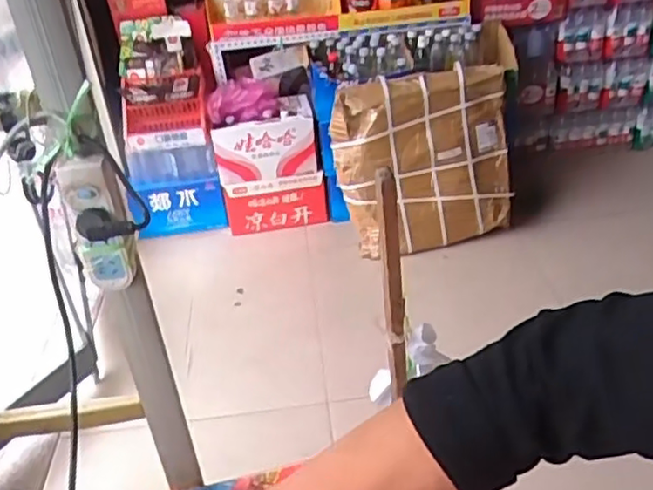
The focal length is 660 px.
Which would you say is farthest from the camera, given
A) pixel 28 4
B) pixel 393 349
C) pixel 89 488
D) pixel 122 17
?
pixel 122 17

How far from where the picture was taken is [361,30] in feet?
9.100

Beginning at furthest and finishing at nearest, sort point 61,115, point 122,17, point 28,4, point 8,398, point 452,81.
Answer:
1. point 452,81
2. point 122,17
3. point 8,398
4. point 61,115
5. point 28,4

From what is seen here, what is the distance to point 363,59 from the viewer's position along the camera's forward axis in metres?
2.709

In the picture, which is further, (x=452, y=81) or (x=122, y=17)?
(x=452, y=81)

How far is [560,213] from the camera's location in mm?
2761

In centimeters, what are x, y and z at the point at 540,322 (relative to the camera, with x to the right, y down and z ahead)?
(12.9, 4.7, 39.5)

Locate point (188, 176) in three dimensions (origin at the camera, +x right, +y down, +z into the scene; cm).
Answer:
(-53.6, -26.6, 257.3)

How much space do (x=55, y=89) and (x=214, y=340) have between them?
1517mm

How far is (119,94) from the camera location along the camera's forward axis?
233.6 cm

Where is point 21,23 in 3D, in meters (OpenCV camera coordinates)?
(-0.305, -0.221, 0.664)

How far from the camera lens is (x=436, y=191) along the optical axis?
2.555 m

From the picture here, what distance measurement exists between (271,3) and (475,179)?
1.033 meters

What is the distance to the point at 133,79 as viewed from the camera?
235.0cm

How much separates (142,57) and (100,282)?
1.752 m

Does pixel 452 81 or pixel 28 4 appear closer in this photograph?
pixel 28 4

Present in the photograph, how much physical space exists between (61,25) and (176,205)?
78.37 inches

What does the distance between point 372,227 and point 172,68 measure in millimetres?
934

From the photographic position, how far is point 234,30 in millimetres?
2412

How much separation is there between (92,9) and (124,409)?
166.6 cm

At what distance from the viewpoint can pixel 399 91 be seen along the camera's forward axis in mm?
2503

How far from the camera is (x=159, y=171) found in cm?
254.7

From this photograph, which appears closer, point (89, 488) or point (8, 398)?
point (89, 488)
